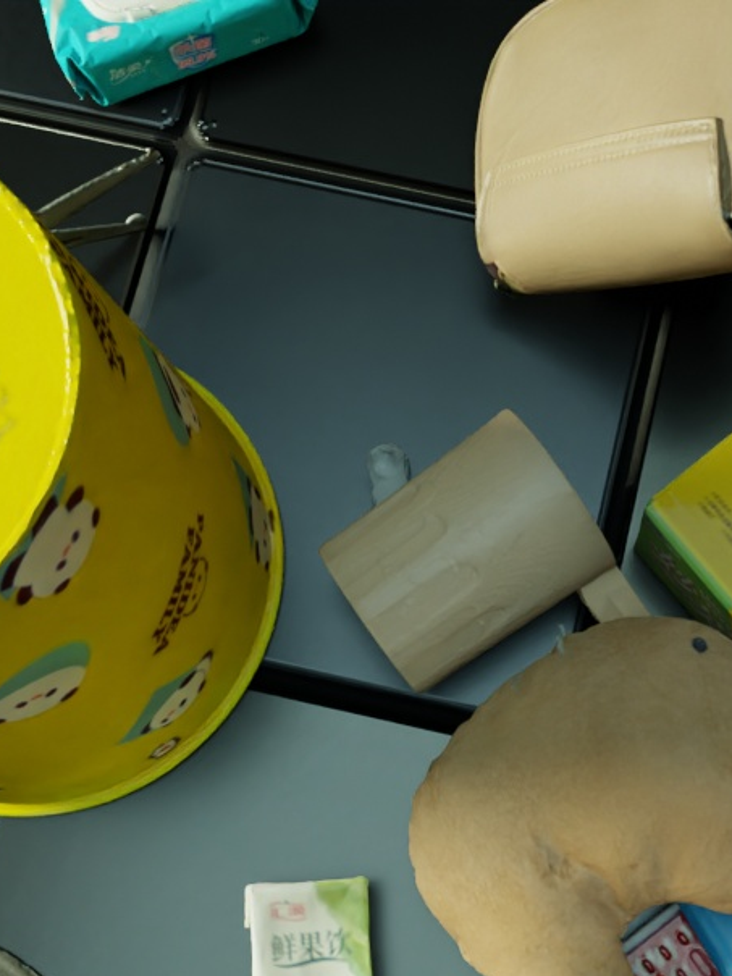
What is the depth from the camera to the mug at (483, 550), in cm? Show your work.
Edge pixels: (381, 651), (586, 506)
Real span across the view ~ 11.0 cm
Span in pixels = sqrt((586 - 381)**2 + (651 - 506)**2) = 251 px
Focal length ~ 1480 px
Distance from the camera = focal length * real span / span in pixels = 1480 * 11.0 / 251 = 64.9 cm
